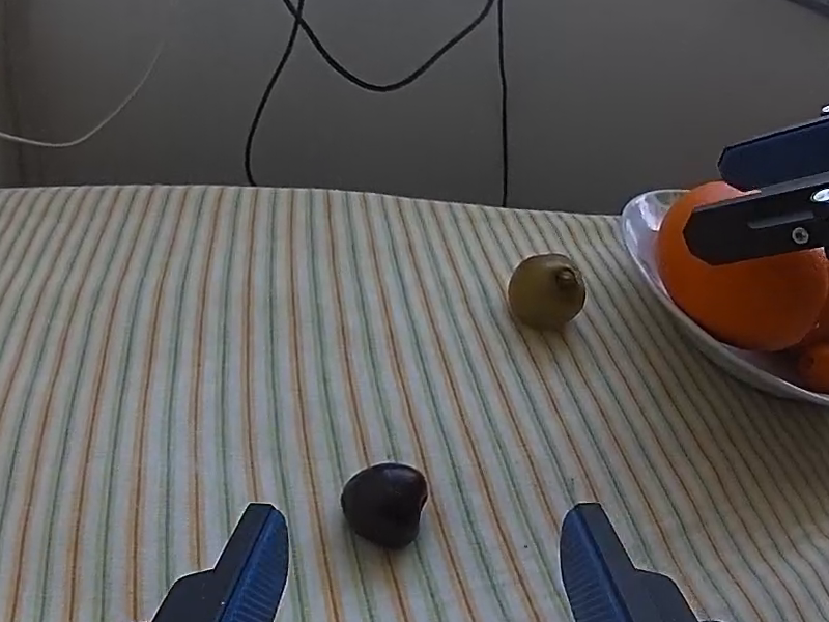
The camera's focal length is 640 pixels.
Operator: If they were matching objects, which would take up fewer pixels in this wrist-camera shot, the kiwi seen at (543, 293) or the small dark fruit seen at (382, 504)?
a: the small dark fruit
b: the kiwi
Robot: b
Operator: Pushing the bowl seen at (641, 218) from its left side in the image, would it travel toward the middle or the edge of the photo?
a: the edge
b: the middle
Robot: a
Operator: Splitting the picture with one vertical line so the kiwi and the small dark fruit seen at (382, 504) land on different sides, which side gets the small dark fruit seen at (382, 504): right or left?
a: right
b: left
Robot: b
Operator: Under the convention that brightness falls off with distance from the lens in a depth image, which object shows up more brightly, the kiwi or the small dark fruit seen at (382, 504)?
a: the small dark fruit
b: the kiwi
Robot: a
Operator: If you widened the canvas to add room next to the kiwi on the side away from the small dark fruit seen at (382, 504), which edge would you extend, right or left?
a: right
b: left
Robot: a
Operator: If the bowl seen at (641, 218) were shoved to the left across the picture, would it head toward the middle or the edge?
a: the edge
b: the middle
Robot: b
